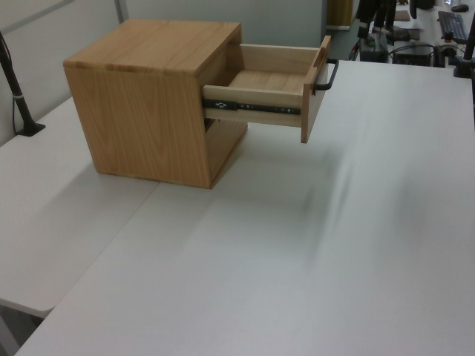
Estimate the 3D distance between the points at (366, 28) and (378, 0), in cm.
6.1
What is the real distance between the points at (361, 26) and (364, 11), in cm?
3.1
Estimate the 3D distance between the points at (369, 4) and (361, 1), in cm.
1.7
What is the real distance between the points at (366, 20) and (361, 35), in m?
0.05
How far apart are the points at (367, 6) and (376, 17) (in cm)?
12.8
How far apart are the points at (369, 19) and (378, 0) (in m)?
0.04
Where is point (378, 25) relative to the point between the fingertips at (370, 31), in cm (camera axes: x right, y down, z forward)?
2.5, -2.3, 2.7
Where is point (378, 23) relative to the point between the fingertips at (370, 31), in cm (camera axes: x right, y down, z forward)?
2.5, -2.7, 2.5
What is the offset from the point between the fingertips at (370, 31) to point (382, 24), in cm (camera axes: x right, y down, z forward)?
3.3, -2.3, 1.9
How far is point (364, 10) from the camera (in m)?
0.97
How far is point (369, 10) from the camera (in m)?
0.94
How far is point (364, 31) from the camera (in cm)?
98.6
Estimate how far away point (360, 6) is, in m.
0.95
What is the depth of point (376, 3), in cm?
96.9
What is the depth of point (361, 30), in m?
0.99
